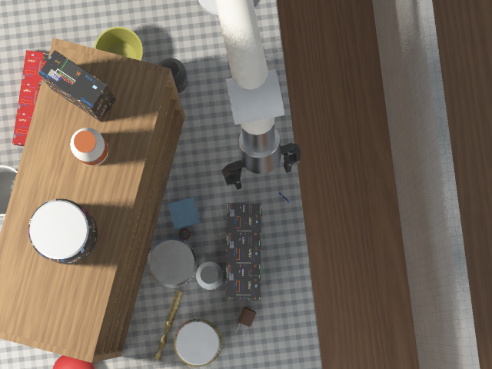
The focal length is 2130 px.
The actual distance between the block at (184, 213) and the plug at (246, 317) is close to 0.2 m.
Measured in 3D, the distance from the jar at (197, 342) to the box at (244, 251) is 0.2 m.
